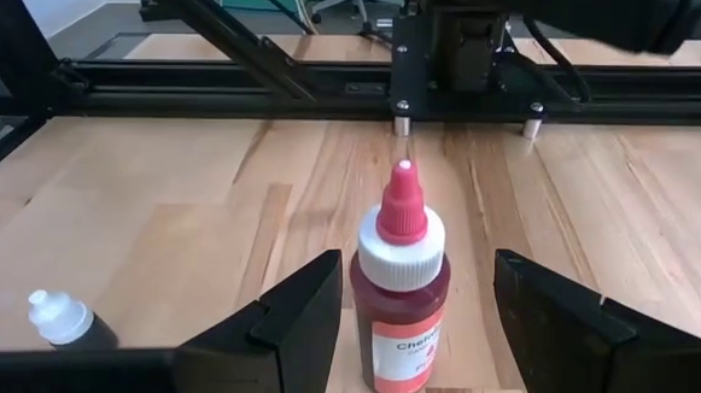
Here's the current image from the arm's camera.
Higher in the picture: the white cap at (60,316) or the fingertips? the fingertips
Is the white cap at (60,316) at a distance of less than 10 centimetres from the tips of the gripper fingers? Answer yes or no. no
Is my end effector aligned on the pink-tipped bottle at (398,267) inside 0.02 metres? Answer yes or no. yes
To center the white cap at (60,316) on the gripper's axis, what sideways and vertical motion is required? 0.150 metres left, 0.050 metres down
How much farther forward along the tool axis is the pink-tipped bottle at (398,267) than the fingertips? 0.007 metres
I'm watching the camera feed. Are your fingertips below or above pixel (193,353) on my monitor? above
